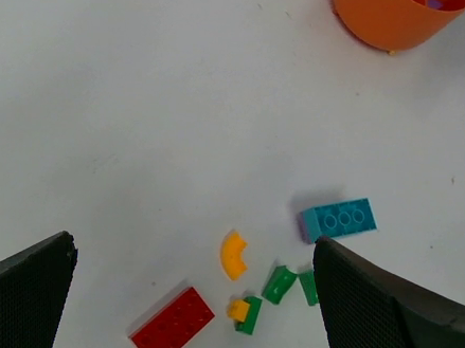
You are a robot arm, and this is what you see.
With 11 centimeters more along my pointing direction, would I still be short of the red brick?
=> no
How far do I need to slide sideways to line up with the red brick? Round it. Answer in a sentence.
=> My estimate is 2 centimeters to the left.
